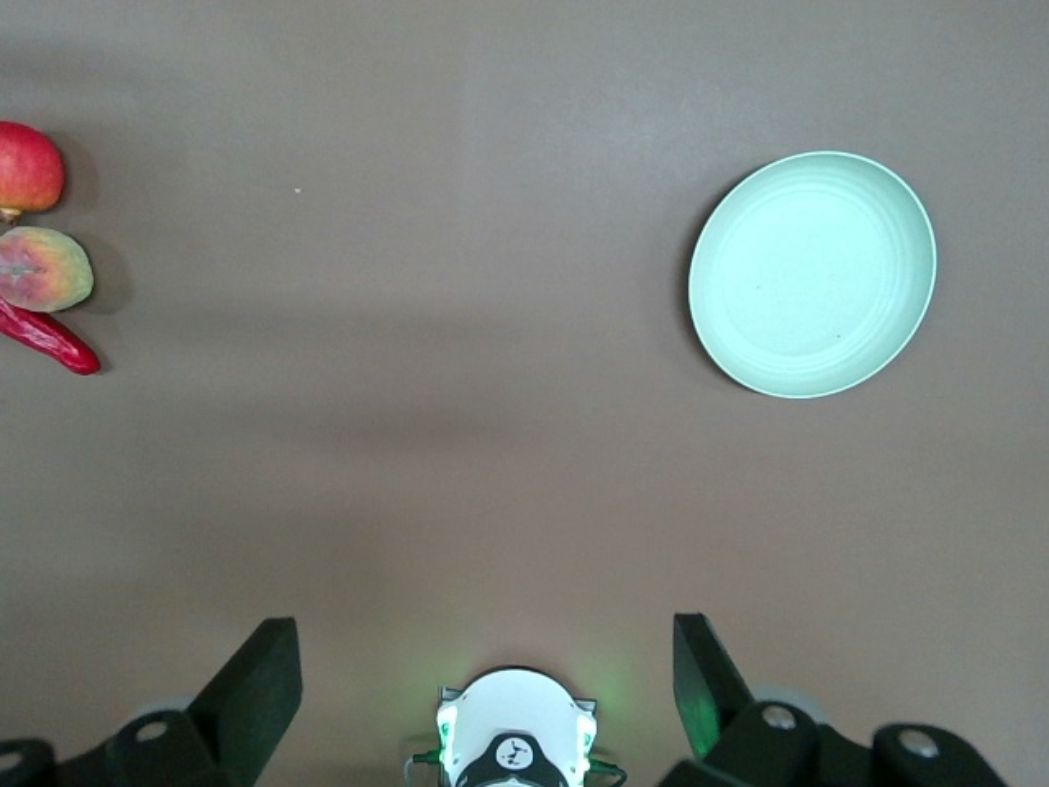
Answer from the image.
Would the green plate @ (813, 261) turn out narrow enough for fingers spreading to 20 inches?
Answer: Yes
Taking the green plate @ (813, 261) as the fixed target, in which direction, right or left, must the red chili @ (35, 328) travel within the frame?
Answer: right
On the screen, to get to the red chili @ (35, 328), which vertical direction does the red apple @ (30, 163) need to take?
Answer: down
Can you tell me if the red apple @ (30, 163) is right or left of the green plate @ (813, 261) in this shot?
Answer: left
